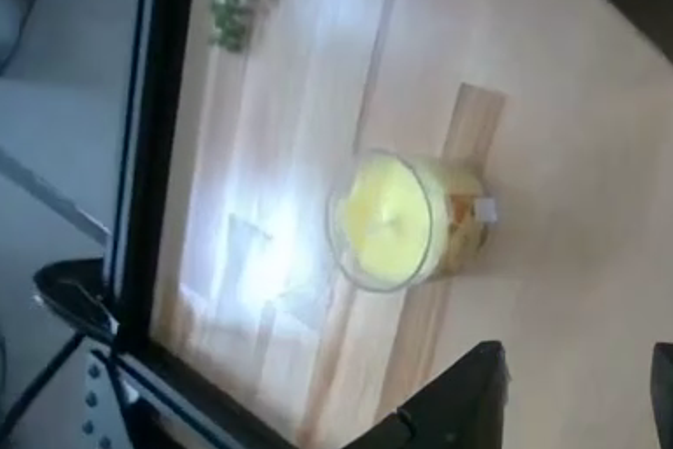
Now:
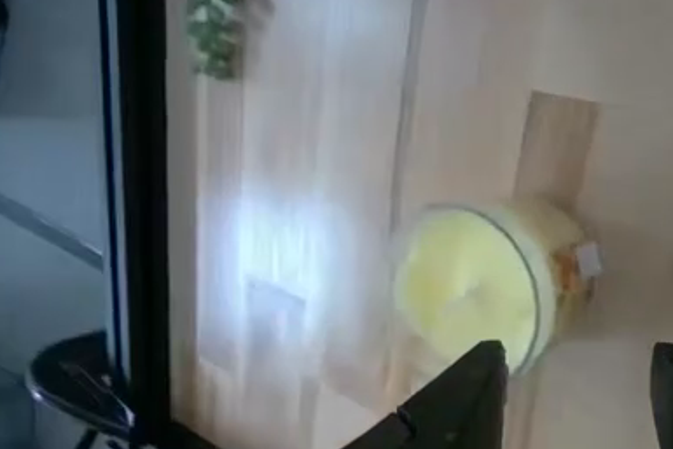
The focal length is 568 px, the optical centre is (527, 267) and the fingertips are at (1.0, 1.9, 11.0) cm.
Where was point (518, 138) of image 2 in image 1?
[448, 117]
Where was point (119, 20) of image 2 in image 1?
out of view
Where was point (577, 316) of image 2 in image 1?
[472, 252]
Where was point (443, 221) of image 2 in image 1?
[377, 165]
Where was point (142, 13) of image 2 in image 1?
out of view
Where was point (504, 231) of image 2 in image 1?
[416, 174]
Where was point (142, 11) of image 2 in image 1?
out of view
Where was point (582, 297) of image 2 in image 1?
[477, 237]
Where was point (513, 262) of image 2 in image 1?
[419, 198]
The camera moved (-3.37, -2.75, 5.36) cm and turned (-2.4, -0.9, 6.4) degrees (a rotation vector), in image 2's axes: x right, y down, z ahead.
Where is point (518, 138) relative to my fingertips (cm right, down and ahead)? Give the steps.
Match in image 1: (448, 117)
Lens distortion: small
Corrected for the turn = (448, 117) rotated by (2.4, 0.9, -6.4) degrees = (438, 101)
Shift in x = 438 - 518 = -80 px
Pixels from centre = 438 - 527 = -89 px
Depth = (focal length * move right - pixels from centre * move ahead) / shift = (568 * (-3.37) - (-89) * 5.36) / (-80) = (-1914.16 - (-477.04)) / (-80) = -1437.12 / (-80) = 18.0 cm
Right of the camera = (x - centre x) * depth / focal length = (518 - 527) * 18.0 / 568 = -0.3 cm
Down from the camera = (y - centre y) * depth / focal length = (138 - 267) * 18.0 / 568 = -4.1 cm
Offset = (right, down, depth) - fingertips = (-0.3, -4.1, 18.0) - (1.0, 1.9, 11.0) = (-1.3, -6.0, 7.0) cm
Between the fingers? no
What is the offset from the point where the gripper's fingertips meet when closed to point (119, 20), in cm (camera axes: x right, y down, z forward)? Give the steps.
Match in image 1: out of view, so can't triangulate
Depth: about 23.7 cm
Right of the camera: about -17.3 cm
Down from the camera: about -10.5 cm
Offset = (right, down, depth) - fingertips = (-17.3, -10.5, 23.7) - (1.0, 1.9, 11.0) = (-18.3, -12.4, 12.7) cm
Between the fingers? no
